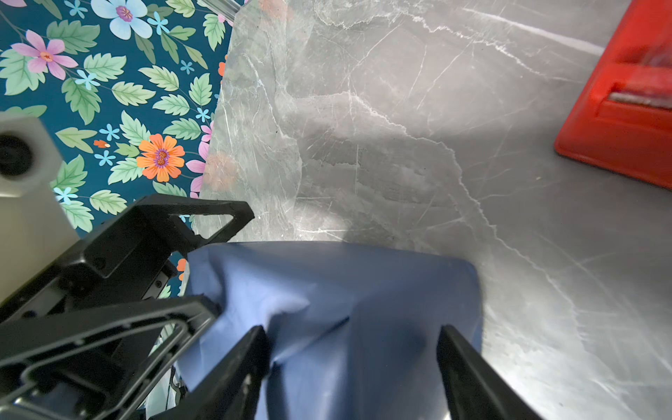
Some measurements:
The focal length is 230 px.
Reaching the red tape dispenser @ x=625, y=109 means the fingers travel 102 millimetres to the right, 78 millimetres up and 29 millimetres forward.
